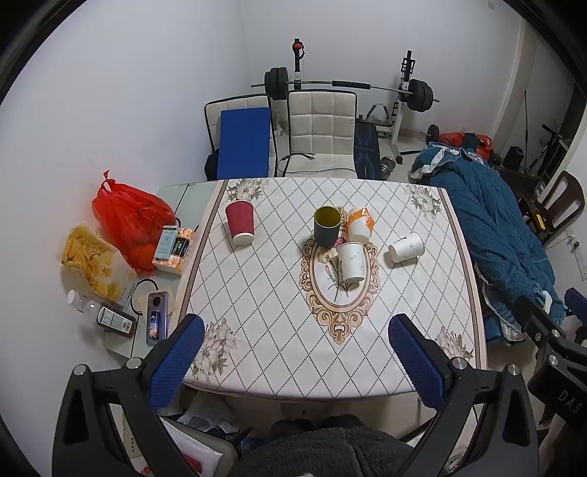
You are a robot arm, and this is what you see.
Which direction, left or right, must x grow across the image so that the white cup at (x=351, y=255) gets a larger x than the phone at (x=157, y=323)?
Right
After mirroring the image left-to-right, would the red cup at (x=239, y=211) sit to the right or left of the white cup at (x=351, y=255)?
Right
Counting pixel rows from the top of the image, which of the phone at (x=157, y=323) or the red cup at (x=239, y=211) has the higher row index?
The phone
